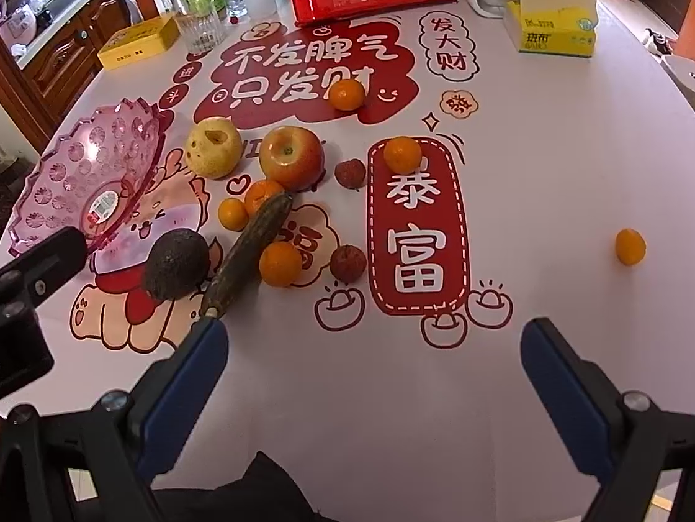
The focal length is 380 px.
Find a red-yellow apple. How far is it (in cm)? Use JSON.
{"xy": [291, 154], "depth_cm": 36.9}
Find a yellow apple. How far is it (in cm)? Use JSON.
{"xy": [212, 151], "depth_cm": 38.5}
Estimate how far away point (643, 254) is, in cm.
30.1
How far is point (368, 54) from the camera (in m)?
0.543
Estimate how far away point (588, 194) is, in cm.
37.1
